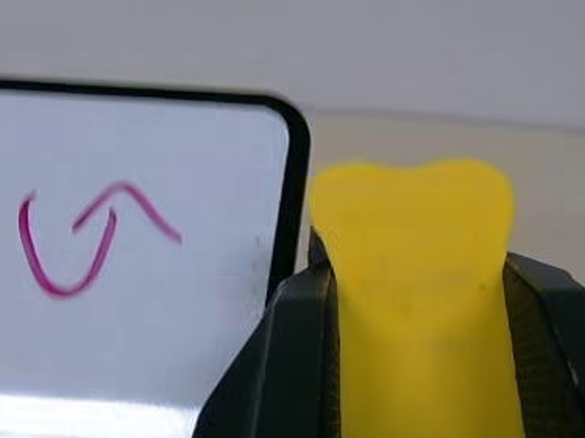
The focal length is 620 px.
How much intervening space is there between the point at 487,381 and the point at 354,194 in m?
0.04

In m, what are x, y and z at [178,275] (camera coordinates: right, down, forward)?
(-0.027, 0.013, 0.151)

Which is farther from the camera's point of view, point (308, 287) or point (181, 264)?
point (181, 264)

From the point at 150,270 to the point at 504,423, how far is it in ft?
0.31

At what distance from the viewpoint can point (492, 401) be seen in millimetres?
86

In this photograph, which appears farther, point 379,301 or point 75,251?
point 75,251

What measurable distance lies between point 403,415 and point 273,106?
0.342 feet

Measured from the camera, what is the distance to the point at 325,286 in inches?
3.50

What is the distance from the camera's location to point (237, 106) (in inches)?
6.72

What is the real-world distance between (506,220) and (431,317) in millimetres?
22

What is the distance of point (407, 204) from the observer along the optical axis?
10.3 centimetres

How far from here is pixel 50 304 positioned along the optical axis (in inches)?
5.89

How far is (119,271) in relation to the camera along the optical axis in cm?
15.2

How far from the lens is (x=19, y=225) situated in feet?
0.53

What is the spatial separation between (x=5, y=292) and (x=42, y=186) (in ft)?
0.10

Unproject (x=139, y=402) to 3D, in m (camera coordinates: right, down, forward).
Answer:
(-0.033, 0.040, 0.137)

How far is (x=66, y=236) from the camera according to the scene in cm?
15.8

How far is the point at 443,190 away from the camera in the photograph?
0.10 m

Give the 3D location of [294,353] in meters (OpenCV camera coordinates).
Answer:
(0.000, 0.016, 0.072)

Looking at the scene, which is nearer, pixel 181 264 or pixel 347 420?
pixel 347 420
